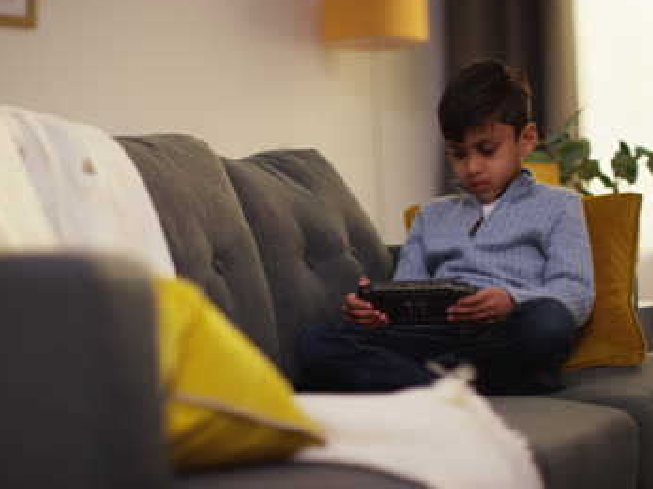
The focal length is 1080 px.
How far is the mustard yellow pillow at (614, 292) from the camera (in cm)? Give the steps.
Edge pixels: (600, 195), (606, 366)
Physical span ≈ 32.9 cm
Span in the image = sqrt((606 - 600)^2 + (366 - 195)^2) = 171 px
Depth = focal length * physical span / span in the image = 1080 * 32.9 / 171 = 207.8 cm
